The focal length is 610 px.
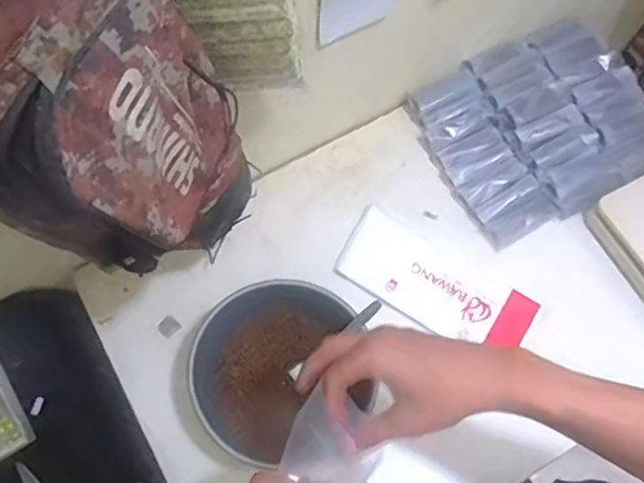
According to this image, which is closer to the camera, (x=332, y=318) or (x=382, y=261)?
(x=332, y=318)

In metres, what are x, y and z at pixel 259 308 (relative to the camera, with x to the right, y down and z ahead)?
(-0.073, 0.079, 0.716)

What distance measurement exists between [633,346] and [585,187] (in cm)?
21.5

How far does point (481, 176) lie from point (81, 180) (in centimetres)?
59.7

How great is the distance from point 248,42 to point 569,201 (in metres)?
0.493

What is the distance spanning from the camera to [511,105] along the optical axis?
85.0cm

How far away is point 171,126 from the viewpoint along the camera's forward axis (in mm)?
434

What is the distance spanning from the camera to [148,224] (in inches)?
17.05

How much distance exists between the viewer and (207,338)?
69.5cm

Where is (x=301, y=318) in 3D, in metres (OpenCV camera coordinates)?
(-0.024, 0.091, 0.720)

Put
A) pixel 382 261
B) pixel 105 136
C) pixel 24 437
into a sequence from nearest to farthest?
pixel 105 136, pixel 24 437, pixel 382 261

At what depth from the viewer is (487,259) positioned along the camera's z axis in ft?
2.628

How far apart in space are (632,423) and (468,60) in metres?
0.591

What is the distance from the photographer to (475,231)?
2.656 ft

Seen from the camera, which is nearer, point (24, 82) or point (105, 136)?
point (24, 82)

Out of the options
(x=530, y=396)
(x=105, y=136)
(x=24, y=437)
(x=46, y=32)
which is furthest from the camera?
(x=24, y=437)

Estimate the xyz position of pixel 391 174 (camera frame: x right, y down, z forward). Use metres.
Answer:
(0.096, -0.092, 0.844)

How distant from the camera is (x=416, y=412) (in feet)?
1.436

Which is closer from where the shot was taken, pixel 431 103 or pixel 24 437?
pixel 24 437

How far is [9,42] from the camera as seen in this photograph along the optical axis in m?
0.302

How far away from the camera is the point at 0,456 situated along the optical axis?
65.1 cm

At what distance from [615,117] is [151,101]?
0.677m

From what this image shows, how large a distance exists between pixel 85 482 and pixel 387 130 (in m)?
0.592
